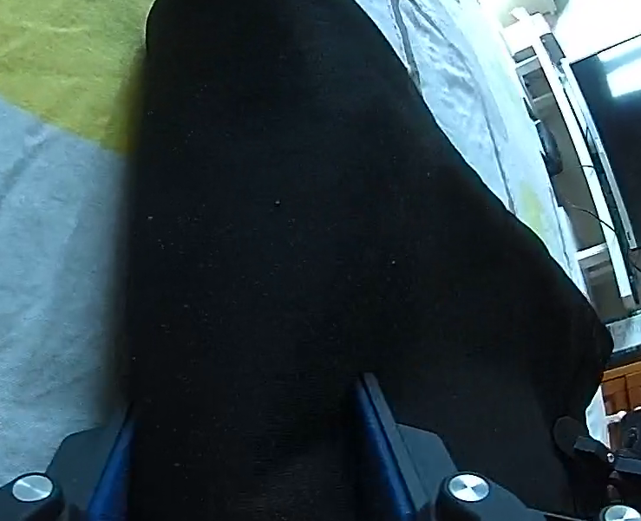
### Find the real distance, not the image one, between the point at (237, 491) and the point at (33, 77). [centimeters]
10.4 centimeters

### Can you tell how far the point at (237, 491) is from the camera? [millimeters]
100 millimeters

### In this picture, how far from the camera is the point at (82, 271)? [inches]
4.2 inches

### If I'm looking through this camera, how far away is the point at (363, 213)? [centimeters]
14.7 centimeters

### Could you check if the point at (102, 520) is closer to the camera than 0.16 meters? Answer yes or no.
yes

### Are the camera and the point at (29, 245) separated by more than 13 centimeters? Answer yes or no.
no

